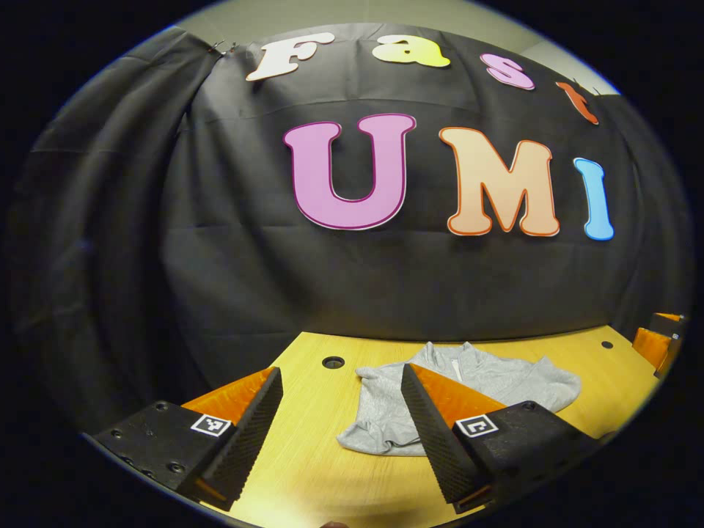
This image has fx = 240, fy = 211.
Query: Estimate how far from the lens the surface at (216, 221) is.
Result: 55.1 cm.
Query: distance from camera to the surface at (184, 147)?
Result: 49.1 cm.
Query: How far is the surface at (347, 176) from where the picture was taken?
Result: 51.4 cm.
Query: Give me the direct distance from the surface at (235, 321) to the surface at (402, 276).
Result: 48.8 cm.
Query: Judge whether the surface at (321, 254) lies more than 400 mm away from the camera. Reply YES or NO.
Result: YES.
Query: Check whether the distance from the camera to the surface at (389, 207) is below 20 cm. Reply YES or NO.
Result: NO.
